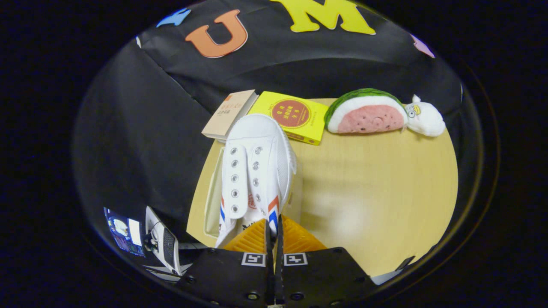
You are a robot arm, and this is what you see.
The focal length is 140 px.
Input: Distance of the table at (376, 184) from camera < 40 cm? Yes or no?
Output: Yes
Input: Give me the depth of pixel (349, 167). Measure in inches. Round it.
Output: 11 in
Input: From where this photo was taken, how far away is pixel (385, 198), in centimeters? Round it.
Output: 20 cm
